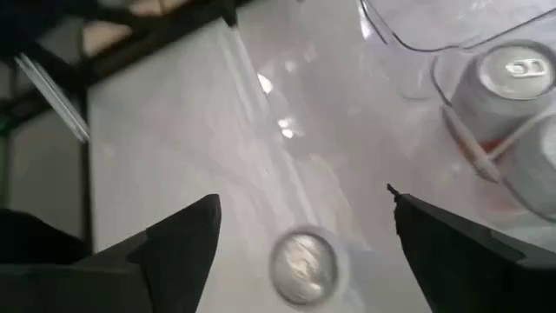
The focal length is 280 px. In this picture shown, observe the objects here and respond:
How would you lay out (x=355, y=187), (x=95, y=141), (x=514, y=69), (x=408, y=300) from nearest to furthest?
(x=514, y=69) < (x=408, y=300) < (x=355, y=187) < (x=95, y=141)

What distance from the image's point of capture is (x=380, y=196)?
33.3 centimetres

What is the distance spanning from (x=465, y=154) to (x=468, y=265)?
0.302 meters

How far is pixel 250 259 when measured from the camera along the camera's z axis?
351 millimetres

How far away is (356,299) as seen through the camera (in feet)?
0.998

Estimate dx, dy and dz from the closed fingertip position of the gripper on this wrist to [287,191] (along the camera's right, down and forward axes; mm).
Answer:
(-6, 26, 259)

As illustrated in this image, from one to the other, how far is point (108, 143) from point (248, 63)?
0.922ft

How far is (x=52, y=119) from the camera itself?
556 millimetres

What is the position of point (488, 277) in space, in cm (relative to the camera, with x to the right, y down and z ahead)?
(4.6, 2.7, 6.4)

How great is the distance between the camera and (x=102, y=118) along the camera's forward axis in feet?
1.688

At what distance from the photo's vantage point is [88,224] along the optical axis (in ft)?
1.444

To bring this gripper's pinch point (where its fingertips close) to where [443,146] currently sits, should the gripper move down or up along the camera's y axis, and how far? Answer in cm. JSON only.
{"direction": "up", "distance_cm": 3.2}

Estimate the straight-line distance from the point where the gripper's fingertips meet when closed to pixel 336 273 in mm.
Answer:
120

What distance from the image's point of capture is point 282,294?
210 millimetres

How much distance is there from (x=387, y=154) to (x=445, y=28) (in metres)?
0.198

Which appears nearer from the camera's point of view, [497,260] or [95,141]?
[497,260]

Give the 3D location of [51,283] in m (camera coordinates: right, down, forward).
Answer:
(-0.031, 0.017, 0.037)

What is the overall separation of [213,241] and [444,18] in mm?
439

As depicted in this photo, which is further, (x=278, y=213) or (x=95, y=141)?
(x=95, y=141)

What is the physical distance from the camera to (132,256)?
2.41 inches

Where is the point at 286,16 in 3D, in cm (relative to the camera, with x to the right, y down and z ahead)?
(0.4, -23.7, 47.4)

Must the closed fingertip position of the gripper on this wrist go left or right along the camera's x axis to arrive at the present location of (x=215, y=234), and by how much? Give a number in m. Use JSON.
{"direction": "left", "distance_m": 0.034}

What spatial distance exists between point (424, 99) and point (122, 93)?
1.668 feet

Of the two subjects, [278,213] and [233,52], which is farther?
[233,52]

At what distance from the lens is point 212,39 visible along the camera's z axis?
505 mm

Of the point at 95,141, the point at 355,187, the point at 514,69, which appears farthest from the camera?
the point at 95,141

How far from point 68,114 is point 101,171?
128mm
